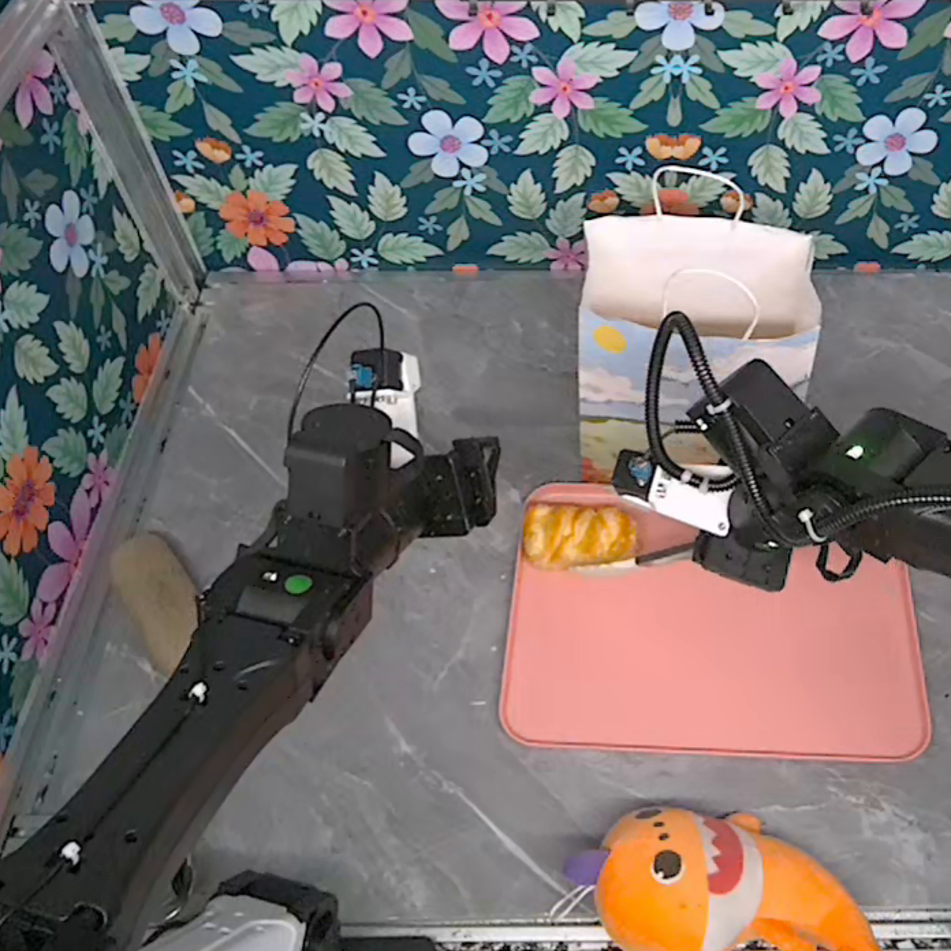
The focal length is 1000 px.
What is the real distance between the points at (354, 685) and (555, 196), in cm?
58.4
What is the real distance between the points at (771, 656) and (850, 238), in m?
0.546
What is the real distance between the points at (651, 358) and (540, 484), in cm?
37.0
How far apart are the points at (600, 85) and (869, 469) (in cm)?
62.2
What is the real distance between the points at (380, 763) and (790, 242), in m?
0.586
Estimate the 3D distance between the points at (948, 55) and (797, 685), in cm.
65.1
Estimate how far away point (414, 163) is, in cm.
114.9
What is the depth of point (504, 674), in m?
0.907
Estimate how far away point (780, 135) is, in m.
1.116
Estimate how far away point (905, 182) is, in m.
1.163
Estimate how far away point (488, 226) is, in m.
1.213
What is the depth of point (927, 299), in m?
1.230
